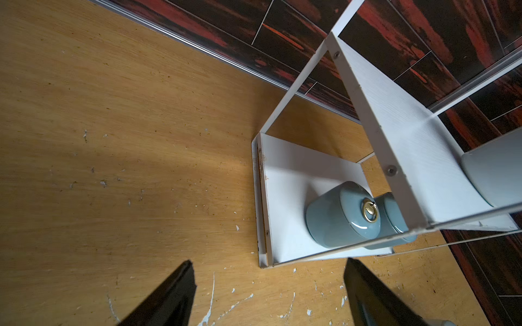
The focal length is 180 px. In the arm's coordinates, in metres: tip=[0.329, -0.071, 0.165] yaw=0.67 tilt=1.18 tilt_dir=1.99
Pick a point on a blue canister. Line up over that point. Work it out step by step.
Blue canister: pixel (343, 220)
Going straight down, the gripper lands at: (195, 290)
Gap right in the image ≈ 0.137 m
Gap up in the image ≈ 0.066 m
Image right, in the arm's axes = (cos(yaw), sin(yaw)) = (cos(0.67), sin(0.67)) = (0.784, 0.621)
Image up, in the arm's axes = (-sin(yaw), cos(yaw)) = (-0.621, 0.784)
Move = gap right * image right + gap up * image up = 0.137 * (0.784, 0.621) + 0.066 * (-0.621, 0.784) = (0.066, 0.137) m
Goal = tip + move = (0.329, -0.071) + (0.066, 0.137) = (0.395, 0.066) m
Distance to move = sqrt(0.066^2 + 0.137^2) = 0.152 m
Lined up already (within 0.02 m)? 0.152 >= 0.02, so no
